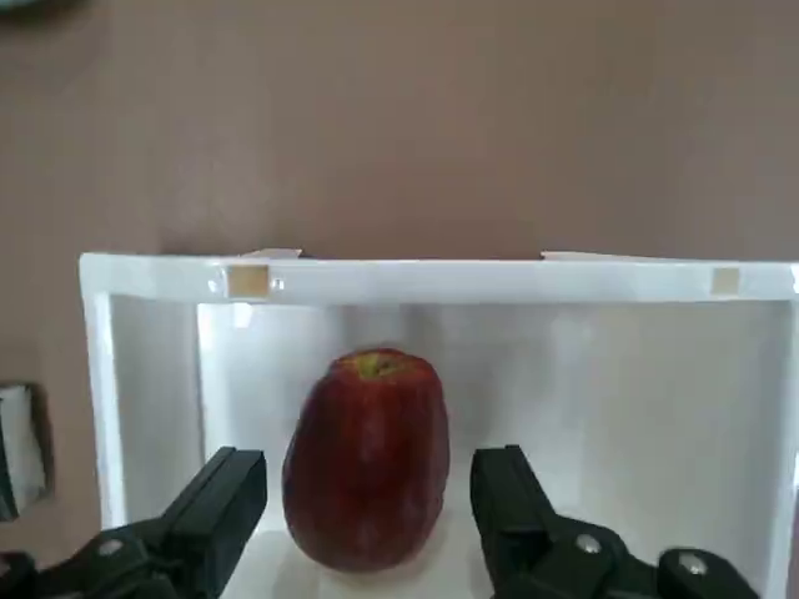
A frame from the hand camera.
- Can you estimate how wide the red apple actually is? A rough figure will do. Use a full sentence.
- The span of the red apple from edge to edge is 0.07 m.
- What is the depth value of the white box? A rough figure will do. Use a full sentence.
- The photo places the white box at a depth of 0.13 m.
